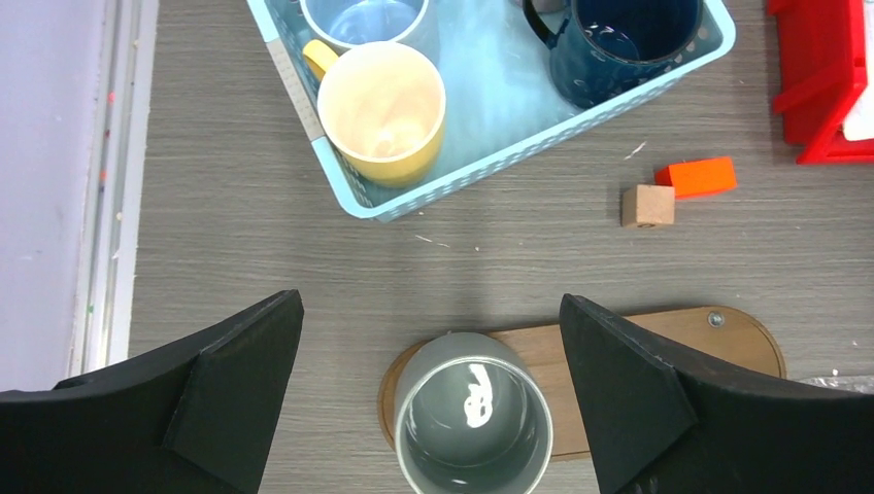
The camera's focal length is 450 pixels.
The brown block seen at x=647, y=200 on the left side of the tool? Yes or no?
no
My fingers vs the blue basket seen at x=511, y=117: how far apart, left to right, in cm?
6.8 centimetres right
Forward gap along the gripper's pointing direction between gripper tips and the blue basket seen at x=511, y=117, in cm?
approx. 24.9 centimetres
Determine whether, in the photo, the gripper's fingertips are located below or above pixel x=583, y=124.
below
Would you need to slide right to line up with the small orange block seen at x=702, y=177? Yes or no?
yes
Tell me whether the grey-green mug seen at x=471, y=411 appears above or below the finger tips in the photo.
below
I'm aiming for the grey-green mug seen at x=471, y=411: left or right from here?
right
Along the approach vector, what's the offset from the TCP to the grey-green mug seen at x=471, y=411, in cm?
approx. 4.1 centimetres
